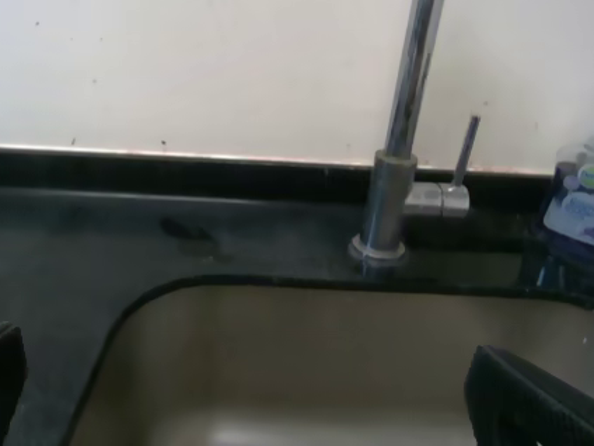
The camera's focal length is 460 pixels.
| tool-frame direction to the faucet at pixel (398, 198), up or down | down |
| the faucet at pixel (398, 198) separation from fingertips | 335mm |
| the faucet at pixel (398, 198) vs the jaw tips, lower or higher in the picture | higher |
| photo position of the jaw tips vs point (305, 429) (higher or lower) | higher |
